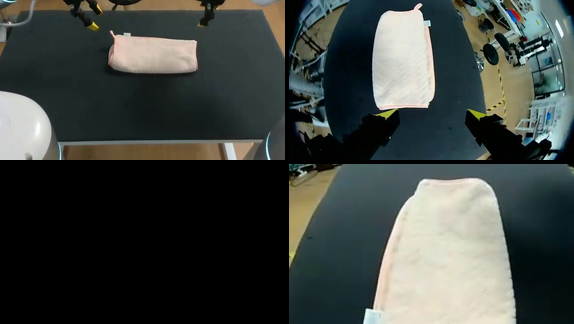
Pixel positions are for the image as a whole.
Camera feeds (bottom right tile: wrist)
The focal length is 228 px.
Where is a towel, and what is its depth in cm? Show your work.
Location: (448, 275)
Edge pixels: (378, 278), (511, 278)
Size in the image = 511 - 378 = 133 px
Physical size ≈ 19.6 cm
Depth = focal length * physical size / size in the image = 228 * 19.6 / 133 = 33.6 cm
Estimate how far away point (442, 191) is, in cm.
40.7
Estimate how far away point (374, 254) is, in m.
0.375
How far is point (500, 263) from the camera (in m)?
0.331
